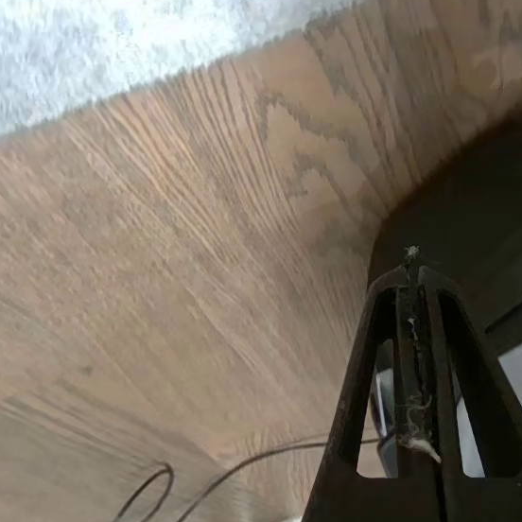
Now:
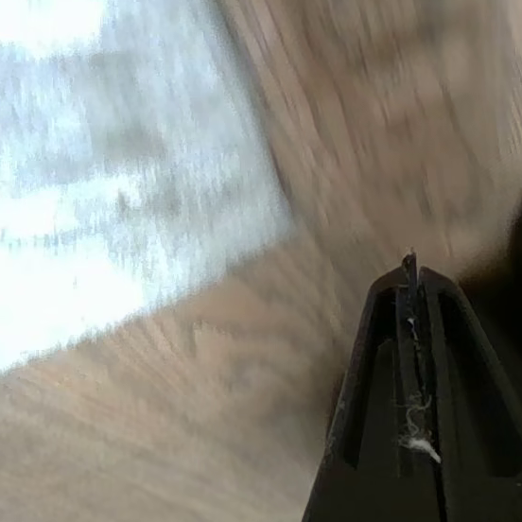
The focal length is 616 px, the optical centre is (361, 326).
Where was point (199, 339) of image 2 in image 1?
[271, 117]
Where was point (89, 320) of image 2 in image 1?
[186, 56]
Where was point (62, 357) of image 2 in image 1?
[154, 107]
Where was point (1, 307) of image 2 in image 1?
[118, 18]
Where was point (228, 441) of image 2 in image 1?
[278, 264]
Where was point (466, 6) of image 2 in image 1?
out of view
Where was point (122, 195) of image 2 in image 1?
out of view
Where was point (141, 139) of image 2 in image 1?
out of view
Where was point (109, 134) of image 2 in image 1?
out of view
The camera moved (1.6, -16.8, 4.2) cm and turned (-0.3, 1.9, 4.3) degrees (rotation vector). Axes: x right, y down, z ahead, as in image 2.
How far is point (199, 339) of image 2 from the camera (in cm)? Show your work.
Same point in image 1: (271, 117)
Lens distortion: small
Without the rotation = (271, 117) rotated by (0.3, -1.9, -4.3) degrees = (234, 120)
Disparity in y = 120 - 339 = -219 px
Pixels from centre = 120 - 326 = -206 px
Depth = (focal length × move down - pixels from centre × move ahead) / disparity = (616 × (-16.8) - (-206) × 4.2) / (-219) = (-10348.8 - (-865.2)) / (-219) = -9483.6 / (-219) = 43.3 cm
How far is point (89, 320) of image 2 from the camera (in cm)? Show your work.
Same point in image 1: (186, 56)
Lens distortion: small
Without the rotation = (186, 56) rotated by (0.3, -1.9, -4.3) degrees = (143, 64)
Disparity in y = 64 - 320 = -256 px
Pixels from centre = 64 - 326 = -262 px
Depth = (focal length × move down - pixels from centre × move ahead) / disparity = (616 × (-16.8) - (-262) × 4.2) / (-256) = (-10348.8 - (-1100.4)) / (-256) = -9248.4 / (-256) = 36.1 cm
